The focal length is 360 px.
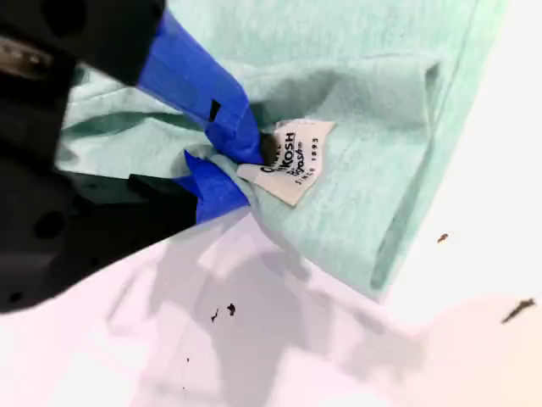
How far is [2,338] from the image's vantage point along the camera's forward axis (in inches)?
5.68

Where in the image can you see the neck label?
(292, 156)
